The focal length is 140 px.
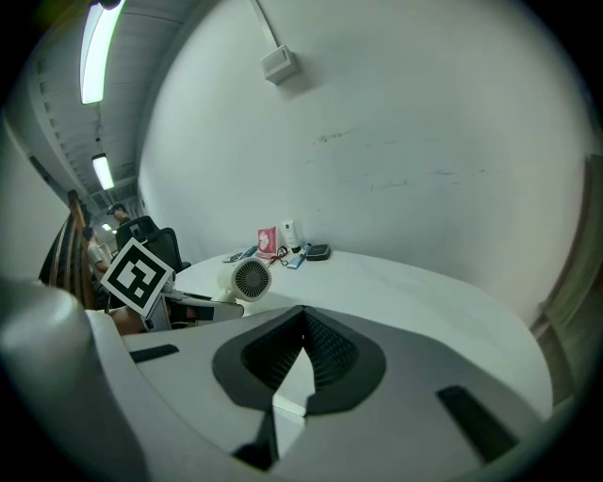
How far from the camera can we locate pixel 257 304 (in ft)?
0.99

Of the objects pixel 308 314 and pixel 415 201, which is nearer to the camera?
pixel 308 314

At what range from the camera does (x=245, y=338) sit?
0.06 meters

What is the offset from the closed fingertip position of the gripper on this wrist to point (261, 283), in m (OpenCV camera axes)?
(-0.059, 0.019, 0.113)

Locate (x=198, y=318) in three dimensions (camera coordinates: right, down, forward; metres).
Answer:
(-0.137, 0.104, 0.148)

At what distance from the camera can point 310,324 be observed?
9.1cm

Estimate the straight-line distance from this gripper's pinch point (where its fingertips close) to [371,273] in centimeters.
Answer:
24.6

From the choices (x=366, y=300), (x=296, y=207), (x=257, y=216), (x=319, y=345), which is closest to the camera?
(x=319, y=345)

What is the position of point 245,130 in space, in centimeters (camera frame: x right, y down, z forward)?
(-19.5, -37.2, 39.6)

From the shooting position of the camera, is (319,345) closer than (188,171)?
Yes

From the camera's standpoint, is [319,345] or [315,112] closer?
[319,345]

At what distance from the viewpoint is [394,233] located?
338 mm

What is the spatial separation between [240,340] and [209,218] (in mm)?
853

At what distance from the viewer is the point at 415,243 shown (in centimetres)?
31.9

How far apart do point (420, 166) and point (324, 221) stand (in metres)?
0.29

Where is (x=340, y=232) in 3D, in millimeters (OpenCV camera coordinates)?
(112, -19, 411)

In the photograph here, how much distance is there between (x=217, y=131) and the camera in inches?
17.53

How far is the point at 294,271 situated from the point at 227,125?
580mm

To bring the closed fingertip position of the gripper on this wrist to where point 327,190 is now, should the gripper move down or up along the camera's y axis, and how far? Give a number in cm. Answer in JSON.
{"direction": "up", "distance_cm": 18.7}

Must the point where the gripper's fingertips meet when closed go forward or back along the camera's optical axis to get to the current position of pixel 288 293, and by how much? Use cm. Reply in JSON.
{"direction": "forward", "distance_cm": 20.6}

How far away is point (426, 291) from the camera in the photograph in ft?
0.65

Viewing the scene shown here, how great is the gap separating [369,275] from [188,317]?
12.89 inches

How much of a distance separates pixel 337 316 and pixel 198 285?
0.56 m

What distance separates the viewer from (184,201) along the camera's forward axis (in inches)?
32.30

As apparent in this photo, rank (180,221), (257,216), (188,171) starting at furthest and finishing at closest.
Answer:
(180,221)
(188,171)
(257,216)

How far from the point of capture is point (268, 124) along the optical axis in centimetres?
35.6

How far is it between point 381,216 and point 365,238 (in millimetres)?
78
